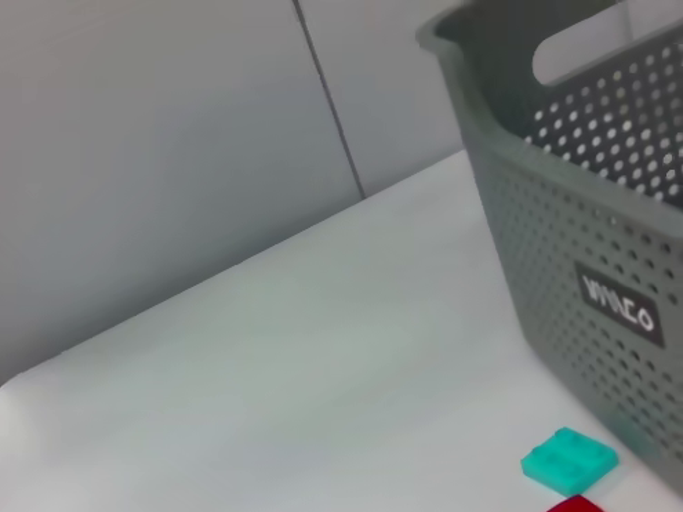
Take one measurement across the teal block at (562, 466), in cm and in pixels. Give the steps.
Physical size: about 3.2 cm
Edge pixels: (543, 483), (595, 440)
Apparent size = sqrt((595 - 543)^2 + (483 - 440)^2) = 67 px
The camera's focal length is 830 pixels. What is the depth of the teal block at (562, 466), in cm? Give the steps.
Depth = focal length * physical size / apparent size = 830 * 3.2 / 67 = 39.6 cm
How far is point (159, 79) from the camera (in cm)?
68.6
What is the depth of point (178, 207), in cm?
73.9
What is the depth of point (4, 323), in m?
0.755
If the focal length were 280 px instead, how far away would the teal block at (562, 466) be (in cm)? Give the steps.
Depth = focal length * physical size / apparent size = 280 * 3.2 / 67 = 13.4 cm
